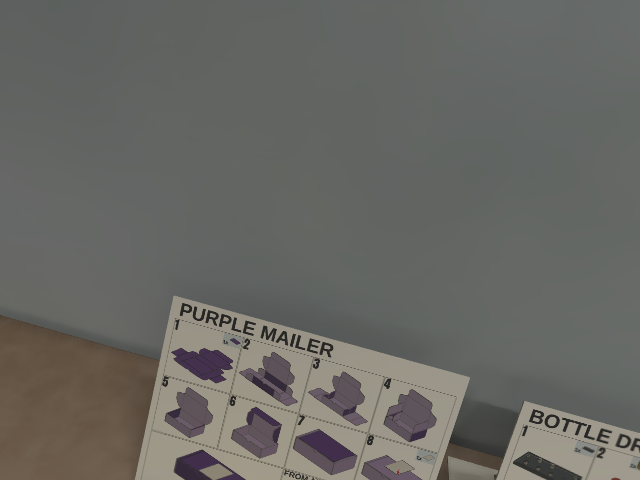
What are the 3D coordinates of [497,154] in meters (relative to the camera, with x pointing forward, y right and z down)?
(0.429, 0.189, -0.091)

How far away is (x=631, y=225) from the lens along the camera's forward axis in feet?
1.468

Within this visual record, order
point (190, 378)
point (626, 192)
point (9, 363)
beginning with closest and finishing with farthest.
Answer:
point (626, 192) → point (190, 378) → point (9, 363)

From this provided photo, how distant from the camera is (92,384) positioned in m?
0.711

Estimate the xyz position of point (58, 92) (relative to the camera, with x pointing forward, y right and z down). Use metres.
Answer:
(0.486, -0.316, -0.178)

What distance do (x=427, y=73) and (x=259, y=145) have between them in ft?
0.663

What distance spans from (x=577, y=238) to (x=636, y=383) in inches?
11.52

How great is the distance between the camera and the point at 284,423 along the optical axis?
0.570 m

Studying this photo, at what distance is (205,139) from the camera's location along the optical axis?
486 mm

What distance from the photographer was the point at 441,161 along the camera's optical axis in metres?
0.446

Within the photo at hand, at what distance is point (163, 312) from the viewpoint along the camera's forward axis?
2.314 feet

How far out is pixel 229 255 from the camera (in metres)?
0.593

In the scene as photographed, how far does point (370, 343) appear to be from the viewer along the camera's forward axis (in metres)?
0.649

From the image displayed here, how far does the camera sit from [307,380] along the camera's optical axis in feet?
1.836

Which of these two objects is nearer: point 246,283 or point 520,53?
point 520,53

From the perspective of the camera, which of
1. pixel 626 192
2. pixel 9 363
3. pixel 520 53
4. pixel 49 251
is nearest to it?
pixel 520 53

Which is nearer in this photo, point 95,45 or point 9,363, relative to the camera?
point 95,45

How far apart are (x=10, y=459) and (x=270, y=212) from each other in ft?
1.787

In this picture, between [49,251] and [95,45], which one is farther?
[49,251]

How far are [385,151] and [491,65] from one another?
0.131m

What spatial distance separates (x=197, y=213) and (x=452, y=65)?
0.367 meters

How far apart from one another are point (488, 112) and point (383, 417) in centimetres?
41.3

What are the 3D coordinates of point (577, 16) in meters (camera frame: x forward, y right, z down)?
(0.346, 0.221, -0.192)
